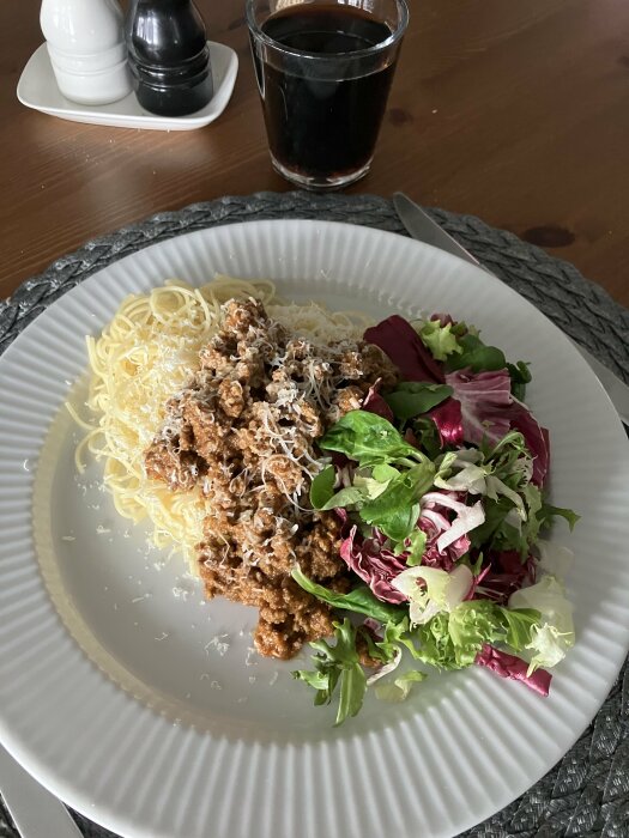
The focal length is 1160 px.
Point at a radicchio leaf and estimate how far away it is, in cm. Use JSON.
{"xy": [497, 414], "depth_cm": 47.3}
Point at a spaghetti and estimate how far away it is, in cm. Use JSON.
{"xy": [157, 377], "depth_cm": 48.7}
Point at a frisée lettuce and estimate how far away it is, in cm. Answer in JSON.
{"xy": [440, 523], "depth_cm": 43.4}
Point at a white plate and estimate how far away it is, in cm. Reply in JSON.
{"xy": [126, 108], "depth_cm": 63.9}
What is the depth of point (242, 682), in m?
0.445
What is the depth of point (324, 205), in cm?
59.8
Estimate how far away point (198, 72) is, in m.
0.615
